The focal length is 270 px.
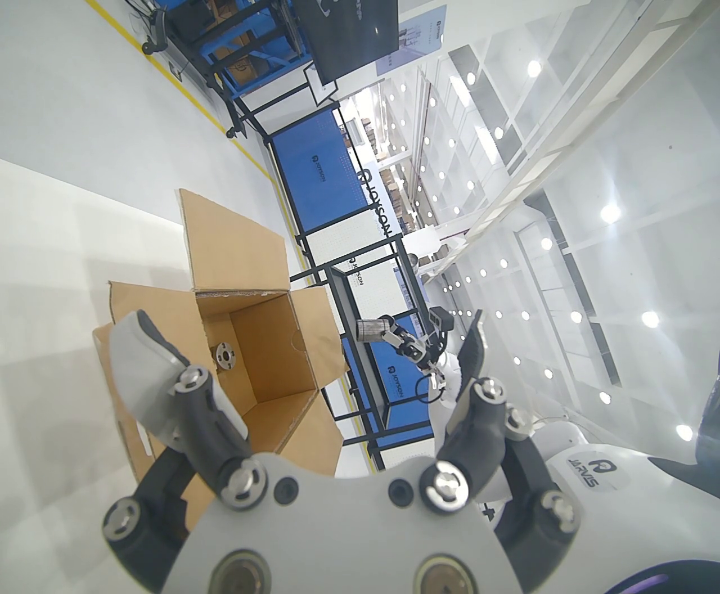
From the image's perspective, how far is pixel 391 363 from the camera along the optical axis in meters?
3.29

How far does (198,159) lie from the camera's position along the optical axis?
187.2cm

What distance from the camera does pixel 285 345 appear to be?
599 millimetres

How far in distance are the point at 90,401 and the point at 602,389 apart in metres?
6.27

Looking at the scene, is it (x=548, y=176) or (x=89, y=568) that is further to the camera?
(x=548, y=176)

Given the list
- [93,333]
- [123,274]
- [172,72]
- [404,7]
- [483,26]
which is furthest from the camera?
[483,26]

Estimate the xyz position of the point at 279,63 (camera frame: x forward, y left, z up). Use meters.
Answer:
(2.596, 0.655, 2.401)

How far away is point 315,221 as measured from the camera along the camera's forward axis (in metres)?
3.38

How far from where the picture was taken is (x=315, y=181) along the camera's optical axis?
3372 mm

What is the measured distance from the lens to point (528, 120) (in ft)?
12.78

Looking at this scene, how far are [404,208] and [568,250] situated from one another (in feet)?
10.16

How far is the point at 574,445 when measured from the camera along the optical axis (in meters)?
0.48

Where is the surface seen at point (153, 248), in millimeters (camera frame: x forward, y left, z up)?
(467, 338, 94)

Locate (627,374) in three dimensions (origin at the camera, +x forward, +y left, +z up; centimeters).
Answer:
(387.0, -439.5, -112.4)

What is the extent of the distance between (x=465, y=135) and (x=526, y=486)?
18.936 feet

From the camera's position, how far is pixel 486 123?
4.38 meters

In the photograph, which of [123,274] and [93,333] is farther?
[123,274]

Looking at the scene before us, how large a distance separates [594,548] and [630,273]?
197.67 inches

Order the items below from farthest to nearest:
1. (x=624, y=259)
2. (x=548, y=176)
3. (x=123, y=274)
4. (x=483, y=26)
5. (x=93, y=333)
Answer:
(x=548, y=176), (x=624, y=259), (x=483, y=26), (x=123, y=274), (x=93, y=333)

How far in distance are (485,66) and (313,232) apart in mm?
3745

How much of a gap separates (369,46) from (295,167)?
1.53m

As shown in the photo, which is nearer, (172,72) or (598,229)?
(172,72)

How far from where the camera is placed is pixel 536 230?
4.71 metres
